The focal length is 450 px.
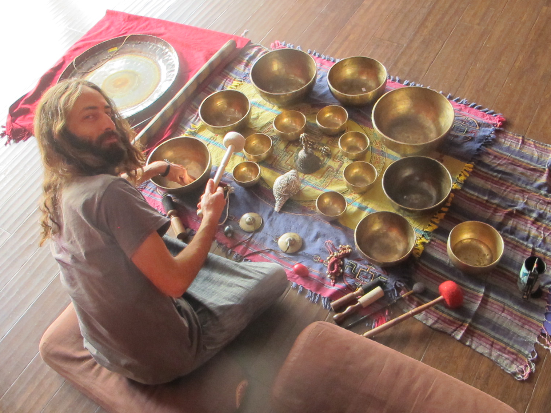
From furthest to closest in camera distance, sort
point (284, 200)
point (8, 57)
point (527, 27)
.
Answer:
point (8, 57)
point (527, 27)
point (284, 200)

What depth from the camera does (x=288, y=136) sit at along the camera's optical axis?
225 cm

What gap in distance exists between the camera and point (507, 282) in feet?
5.68

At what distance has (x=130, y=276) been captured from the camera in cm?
128

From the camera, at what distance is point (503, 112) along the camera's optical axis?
221 cm

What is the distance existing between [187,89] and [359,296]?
4.97 ft

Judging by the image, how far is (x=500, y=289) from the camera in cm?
172

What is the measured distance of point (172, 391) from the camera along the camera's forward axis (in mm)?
1526

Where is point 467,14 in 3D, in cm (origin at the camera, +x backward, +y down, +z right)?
(-262, -109, 110)

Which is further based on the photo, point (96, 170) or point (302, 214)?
point (302, 214)

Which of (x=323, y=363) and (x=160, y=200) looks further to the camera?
(x=160, y=200)

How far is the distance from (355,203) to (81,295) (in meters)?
1.20

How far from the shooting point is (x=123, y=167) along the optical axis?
1.51 metres

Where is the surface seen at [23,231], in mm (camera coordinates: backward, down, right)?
(-2362, 135, -1344)

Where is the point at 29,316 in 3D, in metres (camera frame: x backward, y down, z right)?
(-2.07, 0.51, -1.16)

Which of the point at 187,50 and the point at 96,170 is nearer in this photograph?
the point at 96,170

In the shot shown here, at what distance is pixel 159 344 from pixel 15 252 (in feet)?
4.44

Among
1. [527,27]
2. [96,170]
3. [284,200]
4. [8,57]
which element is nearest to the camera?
[96,170]

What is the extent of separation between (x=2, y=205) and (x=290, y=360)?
1.92 metres

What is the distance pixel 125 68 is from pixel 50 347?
177 centimetres

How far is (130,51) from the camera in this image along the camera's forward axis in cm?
290

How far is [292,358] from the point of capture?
1546 mm

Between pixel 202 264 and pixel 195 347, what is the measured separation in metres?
0.28
